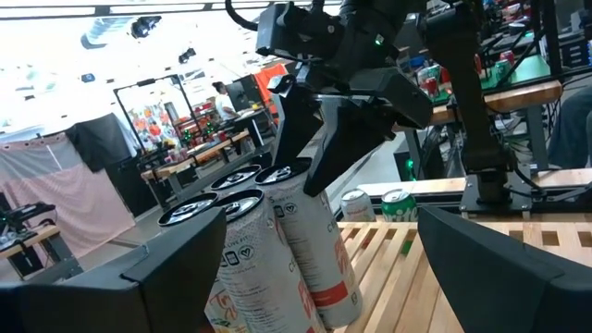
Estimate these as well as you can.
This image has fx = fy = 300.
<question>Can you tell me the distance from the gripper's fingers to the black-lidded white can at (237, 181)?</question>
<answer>19.0 centimetres</answer>
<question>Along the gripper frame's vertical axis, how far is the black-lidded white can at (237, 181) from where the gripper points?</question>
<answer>down: 5.4 centimetres</answer>
